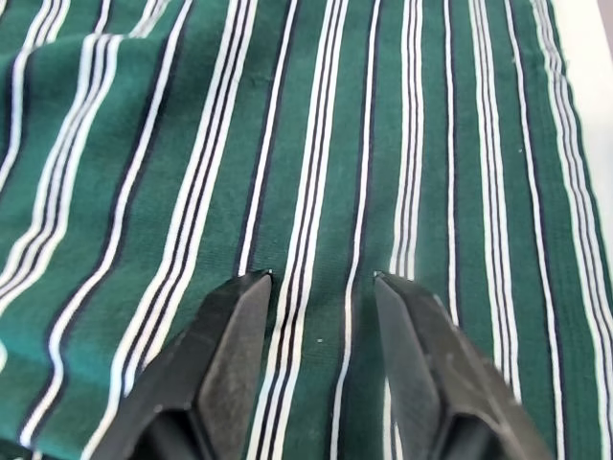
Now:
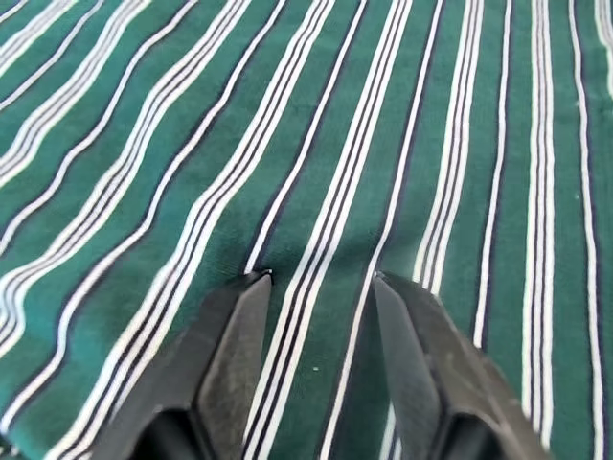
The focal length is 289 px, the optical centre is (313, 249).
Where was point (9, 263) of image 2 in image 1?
out of view
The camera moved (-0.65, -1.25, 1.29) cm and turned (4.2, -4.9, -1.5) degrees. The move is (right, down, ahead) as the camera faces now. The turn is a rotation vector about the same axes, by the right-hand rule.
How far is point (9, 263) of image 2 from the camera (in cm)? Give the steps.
Match in image 1: out of view, so can't triangulate
Depth ≈ 9.3 cm
